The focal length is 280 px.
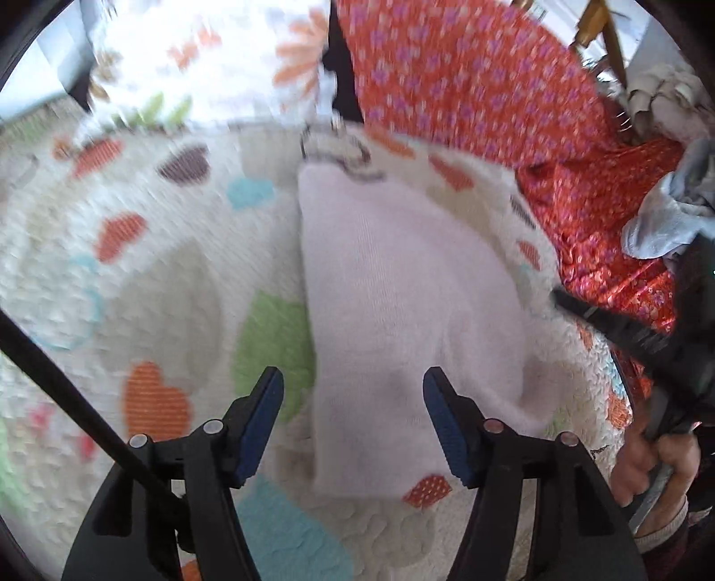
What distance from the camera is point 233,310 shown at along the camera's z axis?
0.185 meters

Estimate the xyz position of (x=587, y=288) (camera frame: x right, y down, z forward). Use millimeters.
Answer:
(456, -23, 393)

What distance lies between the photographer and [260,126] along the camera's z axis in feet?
1.010

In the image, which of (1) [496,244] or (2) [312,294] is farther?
(1) [496,244]

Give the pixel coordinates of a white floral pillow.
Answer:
(201, 54)

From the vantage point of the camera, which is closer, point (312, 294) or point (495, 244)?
point (312, 294)

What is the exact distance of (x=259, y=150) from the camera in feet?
0.940

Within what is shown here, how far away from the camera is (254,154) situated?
0.280 metres

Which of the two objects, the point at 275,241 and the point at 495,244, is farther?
the point at 495,244

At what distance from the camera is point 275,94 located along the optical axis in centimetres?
28.7

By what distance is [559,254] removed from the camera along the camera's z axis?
1.393ft

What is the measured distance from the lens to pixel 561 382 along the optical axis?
0.263 metres

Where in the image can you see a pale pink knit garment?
(402, 313)

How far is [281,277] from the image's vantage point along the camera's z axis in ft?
0.687

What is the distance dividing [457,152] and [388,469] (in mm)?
559

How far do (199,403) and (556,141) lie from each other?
2.554ft

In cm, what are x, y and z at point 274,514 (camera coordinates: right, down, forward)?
(-4.7, 12.8, 12.2)

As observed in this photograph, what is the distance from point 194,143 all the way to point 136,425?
0.317m

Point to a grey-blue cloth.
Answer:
[662,224]

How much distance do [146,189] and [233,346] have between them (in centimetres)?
20.9
